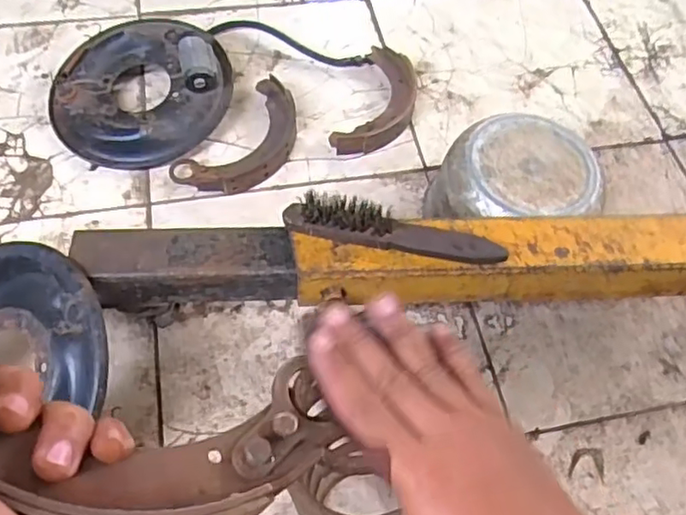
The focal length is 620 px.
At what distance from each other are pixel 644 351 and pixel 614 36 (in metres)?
0.58

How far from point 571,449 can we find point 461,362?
47.9 cm

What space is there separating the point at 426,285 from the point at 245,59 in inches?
21.50

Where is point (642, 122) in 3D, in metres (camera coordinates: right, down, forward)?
(0.474, -0.213, 0.986)

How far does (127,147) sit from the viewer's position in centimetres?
88.2

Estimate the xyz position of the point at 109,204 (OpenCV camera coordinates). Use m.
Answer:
(-0.324, -0.074, 0.864)

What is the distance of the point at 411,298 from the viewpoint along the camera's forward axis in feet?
2.21

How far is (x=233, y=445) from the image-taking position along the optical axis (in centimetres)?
27.6

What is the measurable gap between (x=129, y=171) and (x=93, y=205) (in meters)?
0.07

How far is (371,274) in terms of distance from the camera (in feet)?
2.12

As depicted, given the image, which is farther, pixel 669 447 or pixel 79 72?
pixel 79 72

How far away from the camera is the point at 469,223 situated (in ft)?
2.24

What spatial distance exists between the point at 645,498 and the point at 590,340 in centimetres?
19.4

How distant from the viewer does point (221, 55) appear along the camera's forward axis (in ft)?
3.12

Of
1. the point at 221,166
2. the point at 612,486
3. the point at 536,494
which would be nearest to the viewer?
the point at 536,494

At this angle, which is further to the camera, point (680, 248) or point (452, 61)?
point (452, 61)

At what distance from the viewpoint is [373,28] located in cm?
105.8

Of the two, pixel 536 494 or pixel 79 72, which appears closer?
pixel 536 494

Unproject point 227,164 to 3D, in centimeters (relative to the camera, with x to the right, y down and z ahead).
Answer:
(-16.4, -13.1, 88.4)

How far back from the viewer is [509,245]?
2.209ft

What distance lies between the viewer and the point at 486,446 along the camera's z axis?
290mm

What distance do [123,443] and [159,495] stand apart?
2.7cm

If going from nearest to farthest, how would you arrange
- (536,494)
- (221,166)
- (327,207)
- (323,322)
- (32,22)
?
(536,494) < (323,322) < (327,207) < (221,166) < (32,22)
